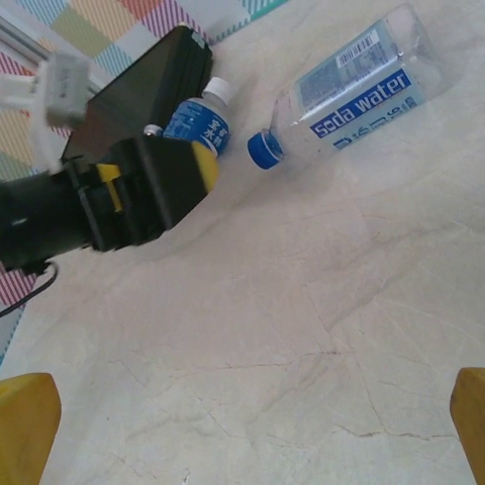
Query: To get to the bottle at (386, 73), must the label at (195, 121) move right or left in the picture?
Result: Right.
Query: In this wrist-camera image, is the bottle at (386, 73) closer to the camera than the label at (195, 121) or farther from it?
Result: Closer.
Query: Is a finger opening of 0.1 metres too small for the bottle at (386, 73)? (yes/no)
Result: No.
